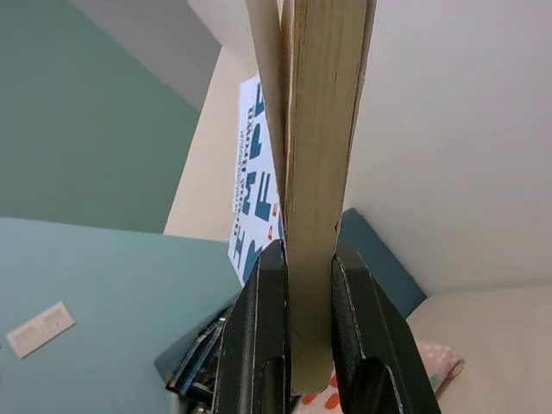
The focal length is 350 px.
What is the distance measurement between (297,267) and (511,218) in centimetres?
92.4

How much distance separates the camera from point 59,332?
1.01 meters

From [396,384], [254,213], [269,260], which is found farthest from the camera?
[254,213]

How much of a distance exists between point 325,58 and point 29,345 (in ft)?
4.05

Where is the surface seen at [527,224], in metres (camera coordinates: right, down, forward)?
(0.582, 0.052, 0.806)

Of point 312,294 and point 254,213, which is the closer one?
point 312,294

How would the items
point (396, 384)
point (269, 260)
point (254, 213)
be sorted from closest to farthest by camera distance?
point (396, 384)
point (269, 260)
point (254, 213)

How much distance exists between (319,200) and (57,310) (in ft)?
3.90

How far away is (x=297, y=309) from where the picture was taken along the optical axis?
9.1 centimetres

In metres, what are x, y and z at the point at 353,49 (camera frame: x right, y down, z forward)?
(0.016, -0.032, 0.073)

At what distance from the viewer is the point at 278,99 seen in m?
0.09

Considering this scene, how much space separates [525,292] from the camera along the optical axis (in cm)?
91.4

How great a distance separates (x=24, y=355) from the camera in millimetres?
976

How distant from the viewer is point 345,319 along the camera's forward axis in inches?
3.05

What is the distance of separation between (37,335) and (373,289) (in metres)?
1.21

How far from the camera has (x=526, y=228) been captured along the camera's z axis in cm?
81.2

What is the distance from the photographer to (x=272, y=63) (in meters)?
0.09

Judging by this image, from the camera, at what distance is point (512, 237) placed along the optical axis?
2.769ft

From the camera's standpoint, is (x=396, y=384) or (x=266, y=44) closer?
(x=396, y=384)

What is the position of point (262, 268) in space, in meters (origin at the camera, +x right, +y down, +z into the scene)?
(-0.003, 0.016, 0.083)

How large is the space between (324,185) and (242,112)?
0.17 metres

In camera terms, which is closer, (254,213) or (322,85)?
(322,85)

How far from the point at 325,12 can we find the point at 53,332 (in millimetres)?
1220
